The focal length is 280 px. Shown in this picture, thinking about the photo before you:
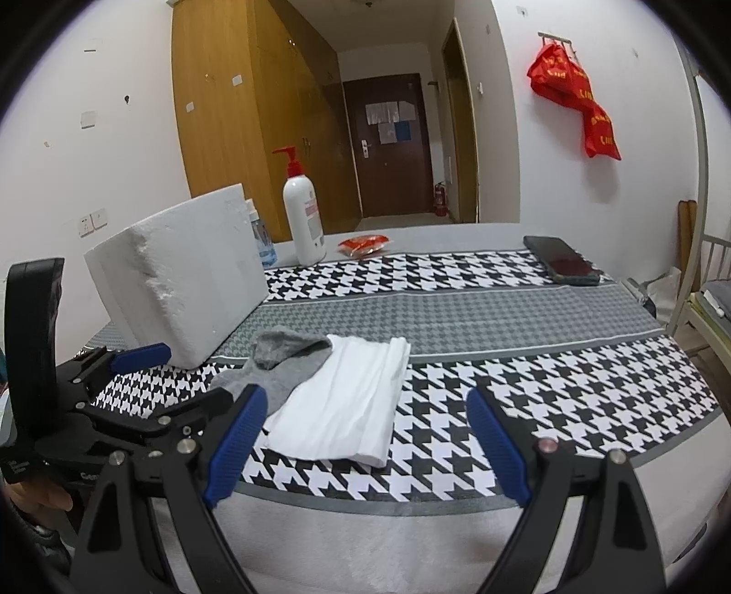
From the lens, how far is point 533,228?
0.482 m

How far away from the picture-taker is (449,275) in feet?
1.157

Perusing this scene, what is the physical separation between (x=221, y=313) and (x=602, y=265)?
1.791 m

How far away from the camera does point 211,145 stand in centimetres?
122.7

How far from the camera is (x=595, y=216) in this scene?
1046 millimetres

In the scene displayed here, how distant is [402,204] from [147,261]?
3.872 m

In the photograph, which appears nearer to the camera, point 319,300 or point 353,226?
point 319,300

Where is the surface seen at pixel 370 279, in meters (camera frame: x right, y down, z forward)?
(0.006, -0.042, 0.374)

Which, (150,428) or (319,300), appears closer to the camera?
(150,428)

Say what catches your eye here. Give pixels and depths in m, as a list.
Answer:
- grey sock (279,361): 0.237 m
- dark phone (561,261): 0.321 m
- white foam box (183,279): 0.230 m
- folded white cloth (347,407): 0.188 m
- red packet (364,243): 0.432 m
- table (457,315): 0.272 m

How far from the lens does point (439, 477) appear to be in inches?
5.41

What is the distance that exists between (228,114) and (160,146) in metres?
0.446

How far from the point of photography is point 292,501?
13.3 centimetres

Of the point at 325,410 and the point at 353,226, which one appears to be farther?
the point at 353,226

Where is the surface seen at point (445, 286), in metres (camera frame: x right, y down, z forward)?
(0.096, -0.030, 0.329)

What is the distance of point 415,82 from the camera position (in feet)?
8.961

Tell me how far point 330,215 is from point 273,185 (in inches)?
41.59

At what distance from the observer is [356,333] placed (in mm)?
271
